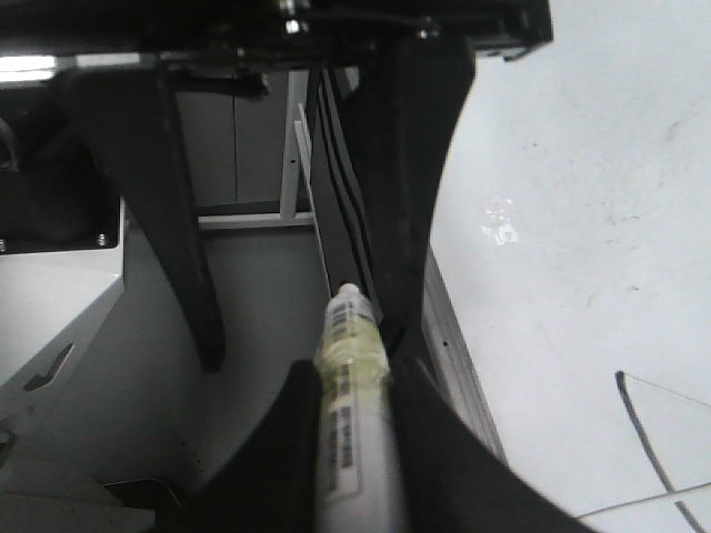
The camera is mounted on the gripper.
What's the depth to the white marker near (x=352, y=444)?
about 8.3 cm
Could you figure out which of pixel (x=300, y=211) and pixel (x=372, y=139) is farther away?
pixel (x=300, y=211)
Can you tell how far pixel (x=663, y=149) is from the camera?
about 29.1 cm
Is it pixel (x=343, y=61) or pixel (x=601, y=38) that's closer to the camera?
pixel (x=343, y=61)
camera to pixel (x=611, y=69) distance pls
about 32.6 cm
If I'm looking through this camera, how far away is pixel (x=487, y=250)?
about 32.5 cm
